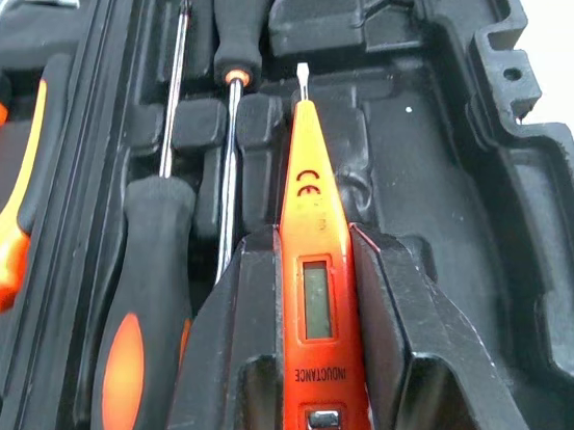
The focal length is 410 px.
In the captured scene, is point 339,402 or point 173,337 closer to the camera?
point 339,402

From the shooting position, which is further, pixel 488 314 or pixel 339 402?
pixel 488 314

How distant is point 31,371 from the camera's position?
108 mm

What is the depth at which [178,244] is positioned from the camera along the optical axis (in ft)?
0.392

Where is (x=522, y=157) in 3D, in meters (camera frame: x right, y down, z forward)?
(0.066, -0.016, 0.116)

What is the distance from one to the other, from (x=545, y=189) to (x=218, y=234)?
0.303 ft

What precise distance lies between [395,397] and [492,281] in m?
0.075

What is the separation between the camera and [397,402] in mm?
62

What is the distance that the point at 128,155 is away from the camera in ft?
0.455

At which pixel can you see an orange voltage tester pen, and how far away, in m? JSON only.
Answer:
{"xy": [309, 311], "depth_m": 0.084}

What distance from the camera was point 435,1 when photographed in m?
0.147

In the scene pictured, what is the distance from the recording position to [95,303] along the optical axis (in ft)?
0.382

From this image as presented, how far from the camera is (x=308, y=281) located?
87mm

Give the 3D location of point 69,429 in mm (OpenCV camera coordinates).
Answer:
(-56, 55, 103)

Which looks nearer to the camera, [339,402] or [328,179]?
[339,402]

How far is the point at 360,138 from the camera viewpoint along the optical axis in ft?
0.418

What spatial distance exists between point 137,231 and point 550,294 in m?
0.111

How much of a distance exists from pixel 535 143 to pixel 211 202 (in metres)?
0.095
